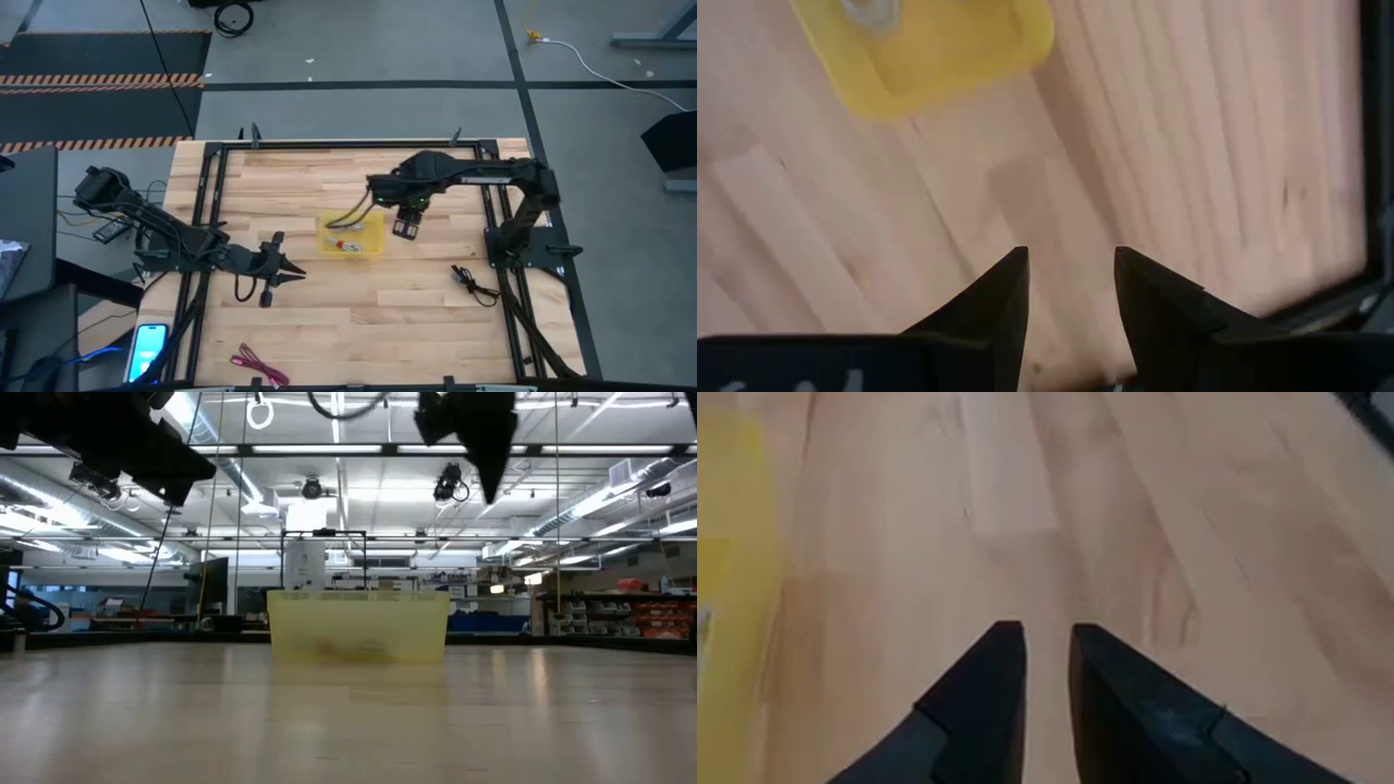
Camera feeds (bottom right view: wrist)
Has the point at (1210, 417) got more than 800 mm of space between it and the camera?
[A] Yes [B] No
B
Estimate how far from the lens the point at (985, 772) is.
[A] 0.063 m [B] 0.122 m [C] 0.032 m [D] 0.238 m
A
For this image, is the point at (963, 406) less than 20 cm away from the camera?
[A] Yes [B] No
B
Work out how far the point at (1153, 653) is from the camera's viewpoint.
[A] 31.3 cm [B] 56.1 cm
A
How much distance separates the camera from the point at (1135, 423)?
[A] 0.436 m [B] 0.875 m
A
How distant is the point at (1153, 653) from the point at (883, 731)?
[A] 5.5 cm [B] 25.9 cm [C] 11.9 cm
C
